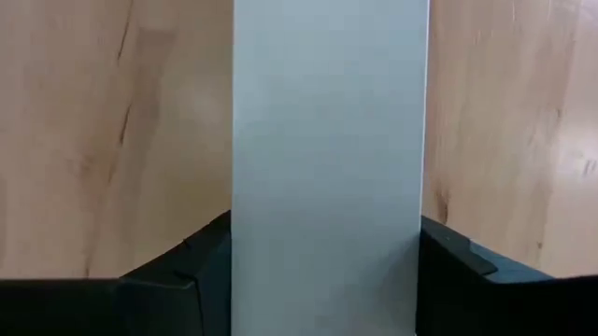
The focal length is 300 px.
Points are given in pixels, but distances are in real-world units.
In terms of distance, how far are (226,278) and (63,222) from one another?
8.7 centimetres

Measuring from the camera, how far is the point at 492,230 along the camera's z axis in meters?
0.126

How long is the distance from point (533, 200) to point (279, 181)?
115mm

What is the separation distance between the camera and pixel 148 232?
121 millimetres

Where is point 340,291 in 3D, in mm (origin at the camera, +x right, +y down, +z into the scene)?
(11, 31, 78)

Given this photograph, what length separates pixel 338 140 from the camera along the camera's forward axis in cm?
7.7

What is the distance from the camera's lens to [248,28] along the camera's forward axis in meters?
0.077

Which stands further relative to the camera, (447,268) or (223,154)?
(223,154)

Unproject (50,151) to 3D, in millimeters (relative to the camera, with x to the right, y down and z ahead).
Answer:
(-96, -7, 117)

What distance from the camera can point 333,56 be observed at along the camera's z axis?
0.076m

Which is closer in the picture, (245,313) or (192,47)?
(245,313)

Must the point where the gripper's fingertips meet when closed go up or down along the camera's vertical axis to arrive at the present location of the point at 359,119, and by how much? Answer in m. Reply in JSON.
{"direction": "up", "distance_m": 0.031}

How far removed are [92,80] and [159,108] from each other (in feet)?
0.092

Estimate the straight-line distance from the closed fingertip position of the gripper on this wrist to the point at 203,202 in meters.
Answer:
0.050

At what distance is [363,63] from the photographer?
76 millimetres

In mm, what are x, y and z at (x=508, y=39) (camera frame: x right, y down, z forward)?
(86, -53, 122)

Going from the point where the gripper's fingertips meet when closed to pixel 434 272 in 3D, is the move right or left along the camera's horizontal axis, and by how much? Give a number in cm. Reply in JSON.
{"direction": "right", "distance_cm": 2.3}

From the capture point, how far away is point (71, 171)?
118 mm

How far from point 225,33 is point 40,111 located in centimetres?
7.8

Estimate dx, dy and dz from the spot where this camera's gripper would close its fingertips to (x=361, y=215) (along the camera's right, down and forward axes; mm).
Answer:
(6, -7, -32)

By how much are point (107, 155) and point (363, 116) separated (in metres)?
0.100

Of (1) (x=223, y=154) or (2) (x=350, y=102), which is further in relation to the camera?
(1) (x=223, y=154)

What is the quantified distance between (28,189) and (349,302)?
12.8 cm

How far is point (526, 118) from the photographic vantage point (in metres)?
0.124

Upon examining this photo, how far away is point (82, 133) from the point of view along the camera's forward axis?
118 mm
